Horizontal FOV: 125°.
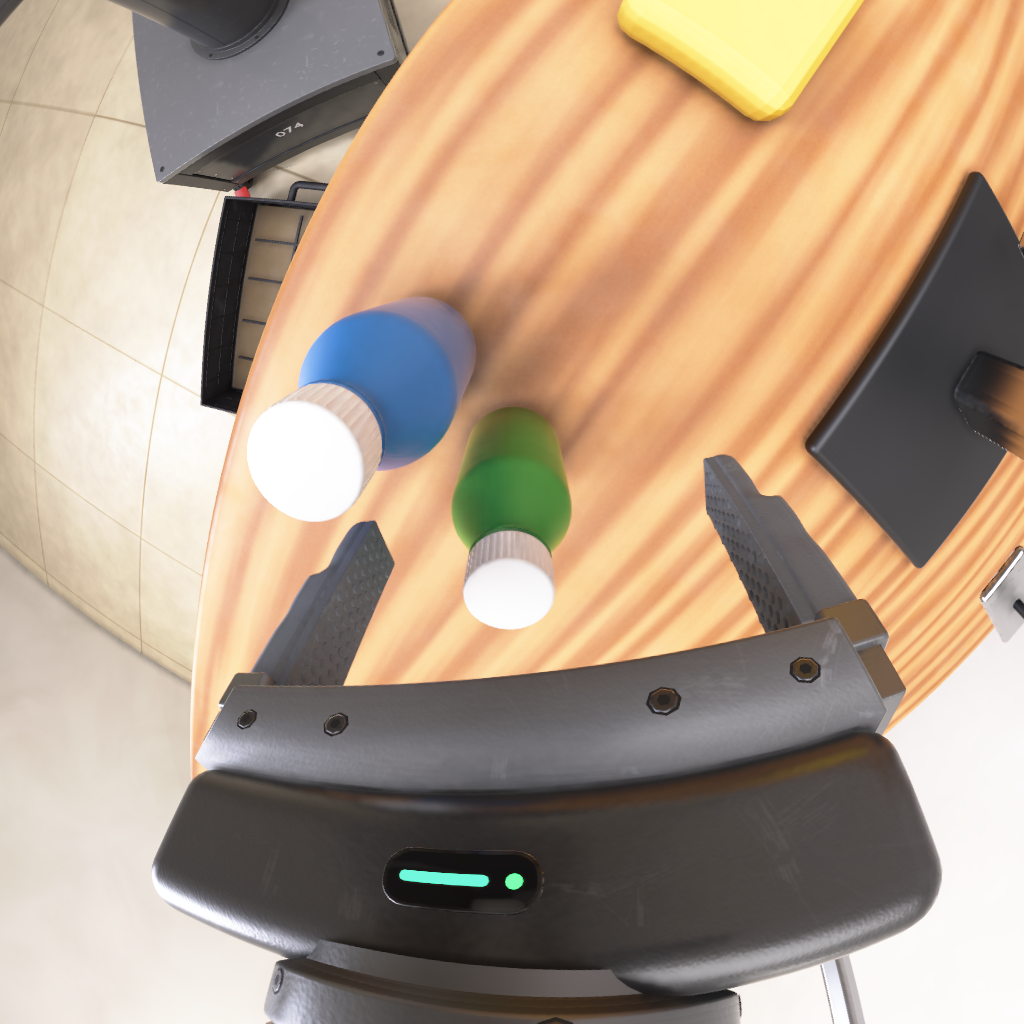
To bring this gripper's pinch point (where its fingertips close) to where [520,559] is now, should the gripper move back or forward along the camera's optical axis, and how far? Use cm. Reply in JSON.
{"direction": "back", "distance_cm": 2.1}

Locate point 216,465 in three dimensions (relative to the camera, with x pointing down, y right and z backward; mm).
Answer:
(-126, -801, -1099)

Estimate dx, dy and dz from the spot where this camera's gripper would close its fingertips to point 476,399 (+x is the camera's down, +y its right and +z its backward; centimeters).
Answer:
(-5.7, -2.6, -7.7)

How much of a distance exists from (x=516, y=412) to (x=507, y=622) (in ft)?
0.367

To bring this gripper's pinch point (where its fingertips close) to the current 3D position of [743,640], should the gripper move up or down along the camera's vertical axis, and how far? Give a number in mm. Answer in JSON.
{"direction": "down", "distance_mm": 18}

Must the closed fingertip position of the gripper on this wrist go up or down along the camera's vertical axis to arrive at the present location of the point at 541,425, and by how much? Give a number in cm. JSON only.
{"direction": "up", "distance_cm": 4.1}

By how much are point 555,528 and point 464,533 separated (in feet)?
0.109

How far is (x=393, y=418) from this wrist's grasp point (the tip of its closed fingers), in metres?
0.057

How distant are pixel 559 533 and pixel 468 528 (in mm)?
34

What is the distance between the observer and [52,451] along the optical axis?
1.065 m

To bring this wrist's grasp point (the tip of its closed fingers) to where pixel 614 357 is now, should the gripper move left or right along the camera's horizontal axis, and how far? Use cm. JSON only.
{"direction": "right", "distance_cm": 4.2}

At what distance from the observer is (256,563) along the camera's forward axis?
285 mm

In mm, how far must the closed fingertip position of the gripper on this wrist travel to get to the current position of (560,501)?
21

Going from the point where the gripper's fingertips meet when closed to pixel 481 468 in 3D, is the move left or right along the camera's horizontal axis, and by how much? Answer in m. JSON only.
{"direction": "left", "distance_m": 0.020}

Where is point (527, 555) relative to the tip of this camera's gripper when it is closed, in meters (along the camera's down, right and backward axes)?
(0.012, -0.004, 0.017)

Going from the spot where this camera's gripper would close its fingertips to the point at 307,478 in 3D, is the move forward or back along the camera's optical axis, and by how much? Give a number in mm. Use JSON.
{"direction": "back", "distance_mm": 55}

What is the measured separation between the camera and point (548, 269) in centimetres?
19.9

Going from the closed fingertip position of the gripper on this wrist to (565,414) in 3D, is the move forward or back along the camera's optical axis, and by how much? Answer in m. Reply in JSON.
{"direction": "forward", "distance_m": 0.080}

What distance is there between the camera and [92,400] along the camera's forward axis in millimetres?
989

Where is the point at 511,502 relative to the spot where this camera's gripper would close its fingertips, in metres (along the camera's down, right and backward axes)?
(-0.004, -0.009, -0.006)
